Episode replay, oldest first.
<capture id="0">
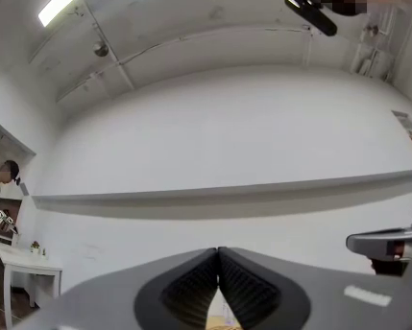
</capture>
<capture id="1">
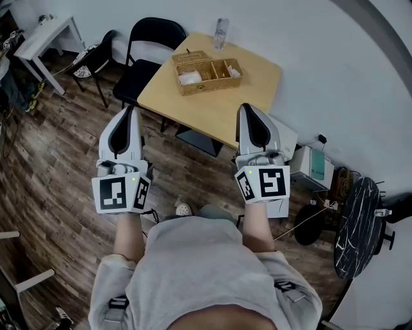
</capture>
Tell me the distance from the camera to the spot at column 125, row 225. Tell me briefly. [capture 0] Depth: 37.8 inches.
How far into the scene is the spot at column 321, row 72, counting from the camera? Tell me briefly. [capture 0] About 51.6 inches.
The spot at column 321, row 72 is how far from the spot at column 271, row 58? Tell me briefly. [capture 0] They're about 25.5 inches apart.
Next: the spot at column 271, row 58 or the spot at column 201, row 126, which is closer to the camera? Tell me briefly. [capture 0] The spot at column 201, row 126 is closest.
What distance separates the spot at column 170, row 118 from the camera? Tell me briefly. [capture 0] 49.3 inches.
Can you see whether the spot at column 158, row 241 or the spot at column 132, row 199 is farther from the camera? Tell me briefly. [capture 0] The more distant is the spot at column 132, row 199.
